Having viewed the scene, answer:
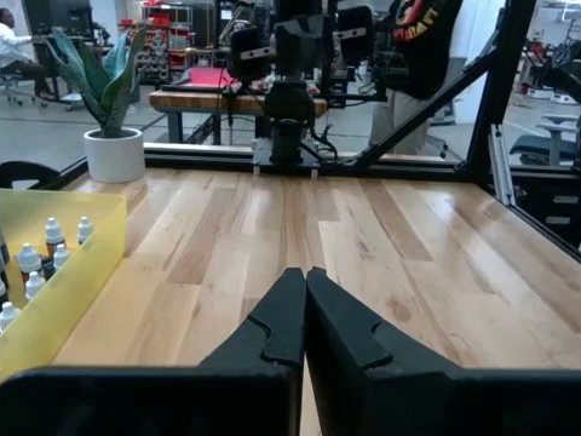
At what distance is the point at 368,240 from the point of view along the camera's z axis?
539 mm

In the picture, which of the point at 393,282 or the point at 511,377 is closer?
the point at 511,377

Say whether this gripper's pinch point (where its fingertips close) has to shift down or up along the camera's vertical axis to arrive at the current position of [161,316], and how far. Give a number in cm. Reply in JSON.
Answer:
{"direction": "down", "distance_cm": 7.2}

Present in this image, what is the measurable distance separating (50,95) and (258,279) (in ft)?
17.059

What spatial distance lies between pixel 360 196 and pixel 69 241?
1.499 feet

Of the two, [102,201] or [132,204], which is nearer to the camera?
[102,201]

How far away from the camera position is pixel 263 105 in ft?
2.336

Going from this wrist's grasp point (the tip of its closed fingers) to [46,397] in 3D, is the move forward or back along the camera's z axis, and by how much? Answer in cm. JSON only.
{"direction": "back", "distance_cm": 7.6}

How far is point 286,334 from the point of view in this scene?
2.67 inches

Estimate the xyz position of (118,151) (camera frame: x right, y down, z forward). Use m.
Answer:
(-0.315, -0.120, 0.702)

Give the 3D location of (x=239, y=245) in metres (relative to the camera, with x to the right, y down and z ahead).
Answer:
(-0.067, 0.035, 0.504)

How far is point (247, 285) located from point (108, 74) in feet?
1.705

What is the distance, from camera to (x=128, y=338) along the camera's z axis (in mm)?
330

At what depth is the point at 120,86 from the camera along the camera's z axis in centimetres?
68.5

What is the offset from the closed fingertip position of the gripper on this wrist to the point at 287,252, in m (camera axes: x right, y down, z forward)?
(-0.009, 0.023, 0.384)

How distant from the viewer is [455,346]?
0.347 m

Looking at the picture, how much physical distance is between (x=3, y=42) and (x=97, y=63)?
4736 mm

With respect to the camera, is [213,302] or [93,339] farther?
[213,302]

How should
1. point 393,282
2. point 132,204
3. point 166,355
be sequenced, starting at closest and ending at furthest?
1. point 166,355
2. point 393,282
3. point 132,204

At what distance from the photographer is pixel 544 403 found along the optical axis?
3.7 cm

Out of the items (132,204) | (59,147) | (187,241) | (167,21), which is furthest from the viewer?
(167,21)

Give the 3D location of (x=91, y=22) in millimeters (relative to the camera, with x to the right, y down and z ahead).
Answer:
(-2149, -2110, 4122)

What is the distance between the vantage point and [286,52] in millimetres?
520

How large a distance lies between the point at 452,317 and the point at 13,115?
5096mm

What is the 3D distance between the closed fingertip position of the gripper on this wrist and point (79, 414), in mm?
79

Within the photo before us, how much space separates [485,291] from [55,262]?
45.8 centimetres

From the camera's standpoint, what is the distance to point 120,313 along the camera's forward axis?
0.362m
